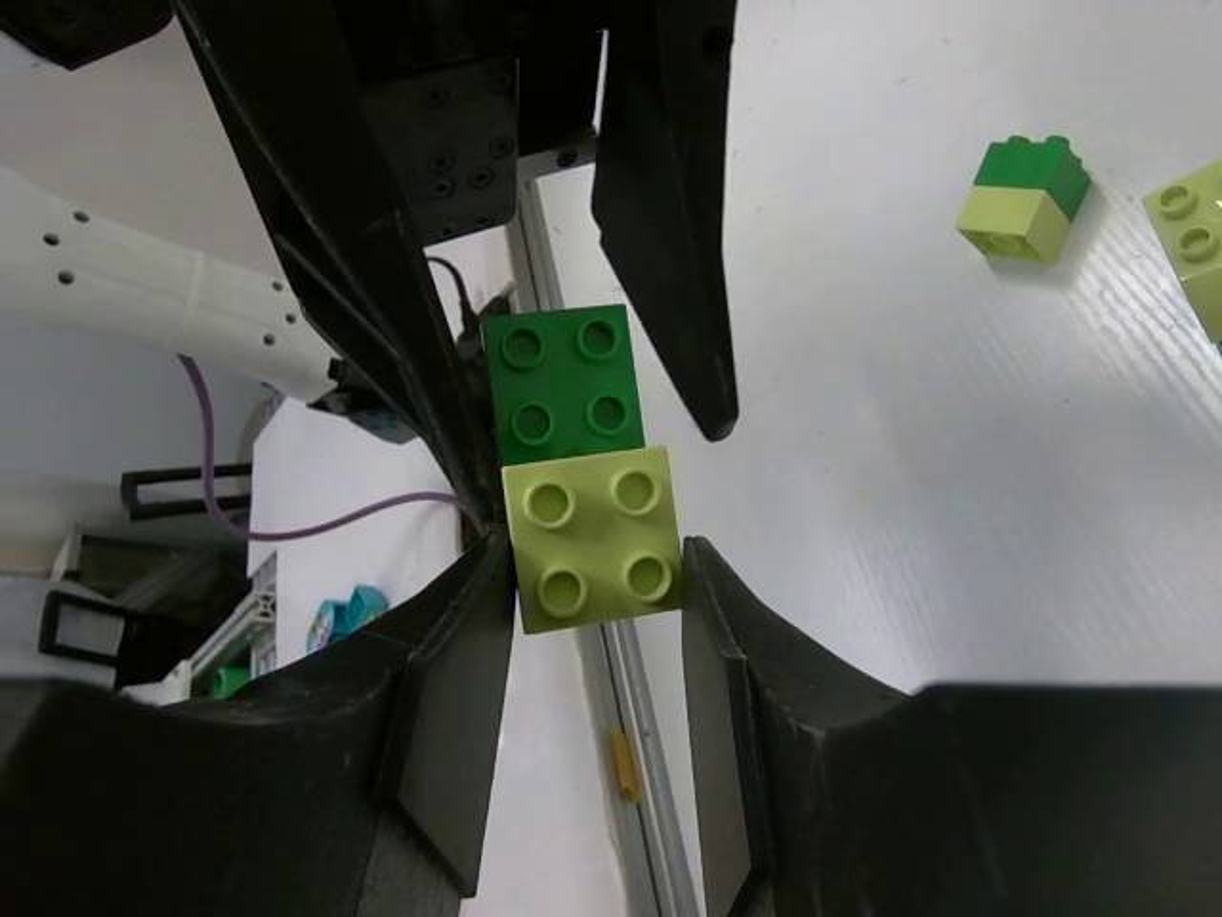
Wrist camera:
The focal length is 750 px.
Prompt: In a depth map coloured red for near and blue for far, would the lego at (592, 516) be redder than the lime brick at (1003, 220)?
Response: yes

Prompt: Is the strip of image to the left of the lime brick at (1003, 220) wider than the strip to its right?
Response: yes

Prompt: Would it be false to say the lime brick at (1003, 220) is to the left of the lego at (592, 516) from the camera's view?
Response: yes

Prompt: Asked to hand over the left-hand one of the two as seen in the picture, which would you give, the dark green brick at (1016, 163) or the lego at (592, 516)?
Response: the lego

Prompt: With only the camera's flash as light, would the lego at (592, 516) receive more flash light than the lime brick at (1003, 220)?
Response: yes

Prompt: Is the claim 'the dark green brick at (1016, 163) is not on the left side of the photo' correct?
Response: yes

